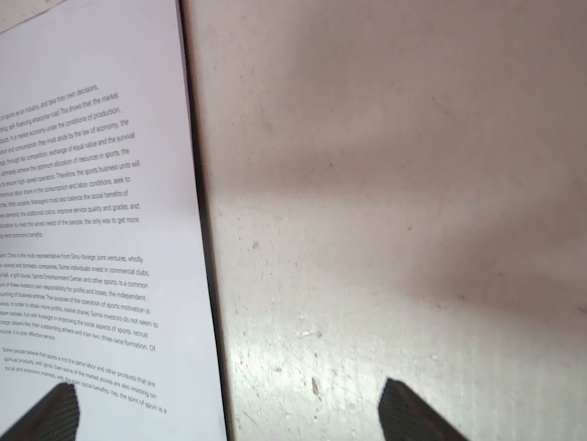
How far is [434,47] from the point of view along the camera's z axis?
0.389ft

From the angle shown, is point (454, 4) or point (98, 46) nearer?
point (454, 4)

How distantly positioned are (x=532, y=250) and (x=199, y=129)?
0.415 ft

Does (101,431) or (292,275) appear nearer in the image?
(292,275)

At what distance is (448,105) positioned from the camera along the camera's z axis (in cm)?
12.0

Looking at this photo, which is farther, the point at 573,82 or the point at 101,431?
the point at 101,431

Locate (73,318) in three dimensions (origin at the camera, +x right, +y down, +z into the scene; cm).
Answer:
(-13.7, 5.8, 18.4)

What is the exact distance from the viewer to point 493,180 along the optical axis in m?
0.12

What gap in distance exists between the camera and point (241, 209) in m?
0.14

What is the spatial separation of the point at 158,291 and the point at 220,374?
0.162 ft

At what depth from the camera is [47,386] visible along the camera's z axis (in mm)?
200

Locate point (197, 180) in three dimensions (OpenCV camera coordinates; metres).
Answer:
(-0.046, -0.017, 0.148)

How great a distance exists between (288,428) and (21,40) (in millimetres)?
243

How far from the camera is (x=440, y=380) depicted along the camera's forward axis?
13.5 centimetres

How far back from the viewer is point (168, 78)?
0.14 meters

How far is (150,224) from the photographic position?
0.517 feet

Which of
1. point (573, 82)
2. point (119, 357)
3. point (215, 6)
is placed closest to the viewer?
point (573, 82)

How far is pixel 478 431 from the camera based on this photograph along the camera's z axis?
0.440 feet

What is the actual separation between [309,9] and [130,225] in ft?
0.41

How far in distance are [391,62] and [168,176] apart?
0.10 metres

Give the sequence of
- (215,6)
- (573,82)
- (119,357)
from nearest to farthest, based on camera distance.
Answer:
(573,82) < (215,6) < (119,357)

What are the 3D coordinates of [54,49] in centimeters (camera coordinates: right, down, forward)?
(-13.1, -8.9, 15.7)
